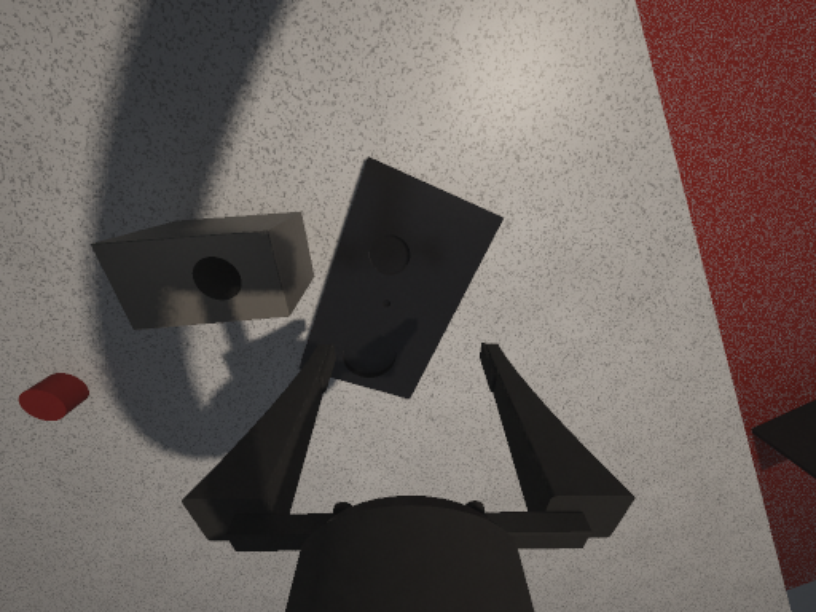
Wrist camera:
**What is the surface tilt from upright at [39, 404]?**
90°.

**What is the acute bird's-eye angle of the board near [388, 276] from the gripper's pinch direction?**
67°.

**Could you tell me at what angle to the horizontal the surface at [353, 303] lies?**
0°.

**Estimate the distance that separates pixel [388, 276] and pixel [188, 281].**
0.121 m.

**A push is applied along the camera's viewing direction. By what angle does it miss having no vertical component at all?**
65°.

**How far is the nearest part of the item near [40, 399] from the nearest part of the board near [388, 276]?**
0.180 m.

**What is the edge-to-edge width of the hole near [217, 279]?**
0.024 m.

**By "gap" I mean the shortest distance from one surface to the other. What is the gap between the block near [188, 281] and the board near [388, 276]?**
0.010 m.

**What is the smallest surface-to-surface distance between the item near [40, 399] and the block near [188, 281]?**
0.143 m.

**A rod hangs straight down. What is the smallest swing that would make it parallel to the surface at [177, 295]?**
90°.

